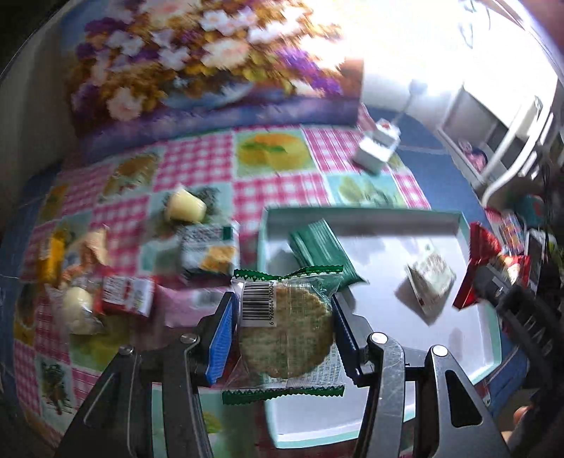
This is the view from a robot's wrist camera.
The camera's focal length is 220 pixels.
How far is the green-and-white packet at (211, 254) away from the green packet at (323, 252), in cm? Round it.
It's about 11 cm.
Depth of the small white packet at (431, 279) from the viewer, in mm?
It's 193 mm away.
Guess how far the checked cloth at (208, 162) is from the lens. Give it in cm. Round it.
That's 30 cm.
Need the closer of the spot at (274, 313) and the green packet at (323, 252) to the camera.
The spot at (274, 313), by the look of it.
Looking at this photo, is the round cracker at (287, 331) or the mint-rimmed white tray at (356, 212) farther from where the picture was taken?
Looks like the mint-rimmed white tray.
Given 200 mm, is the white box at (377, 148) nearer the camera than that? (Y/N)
N
